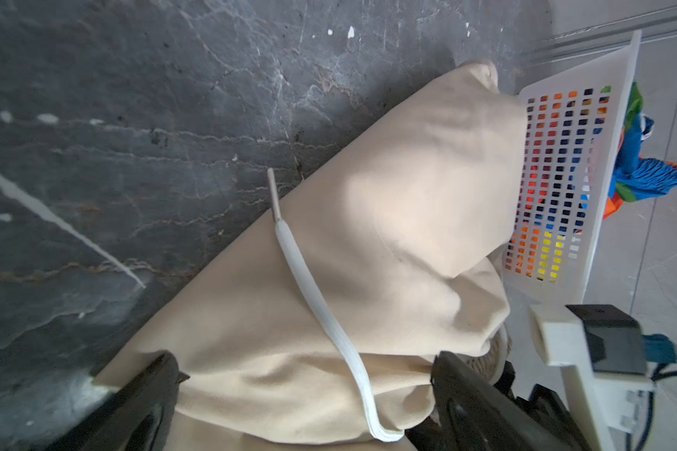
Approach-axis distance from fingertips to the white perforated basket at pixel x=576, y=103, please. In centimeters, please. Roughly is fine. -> 28 cm or so.
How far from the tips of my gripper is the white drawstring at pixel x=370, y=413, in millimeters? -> About 56 mm straight-line.
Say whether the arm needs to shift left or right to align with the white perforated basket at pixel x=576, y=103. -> Right.
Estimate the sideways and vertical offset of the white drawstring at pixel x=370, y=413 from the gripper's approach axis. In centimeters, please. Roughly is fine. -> To line the gripper up with the white drawstring at pixel x=370, y=413 in its own frame, it should move 3 cm to the right and 4 cm down.
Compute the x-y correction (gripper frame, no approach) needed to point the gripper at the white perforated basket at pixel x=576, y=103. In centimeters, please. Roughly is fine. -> Move 33 cm to the right and 7 cm up.
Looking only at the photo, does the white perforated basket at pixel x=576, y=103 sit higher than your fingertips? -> Yes.
